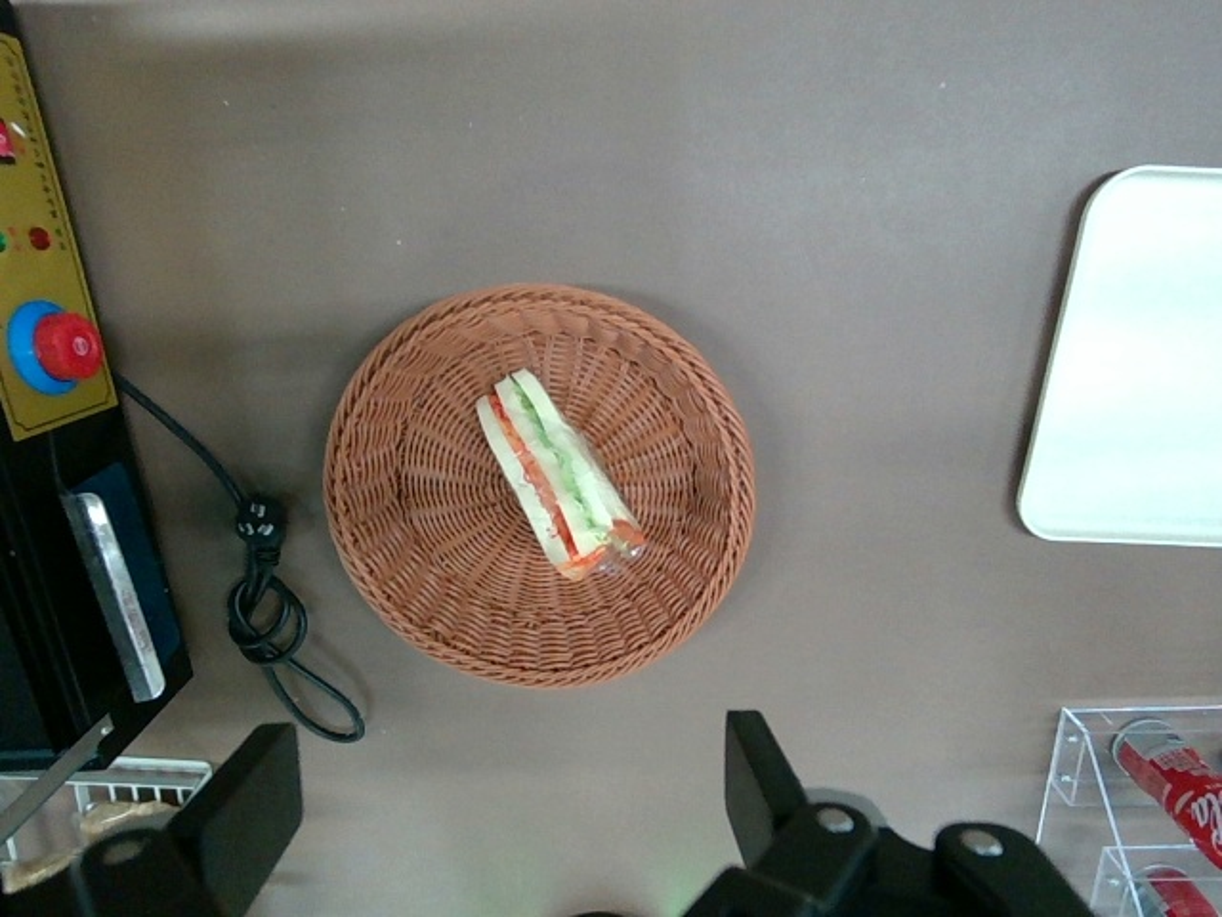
(1) Set the gripper width for the basket @ x=430, y=530: how wide is it?
Solution: I'd say 11.5 in.
(2) What depth would a depth sensor at the camera report for the basket @ x=430, y=530?
Solution: About 22.0 in from the camera.
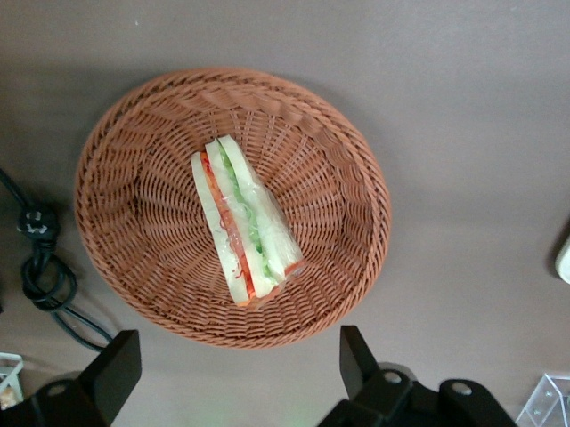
(3) What depth would a depth sensor at the camera report for the basket?
Solution: About 14.5 in from the camera.
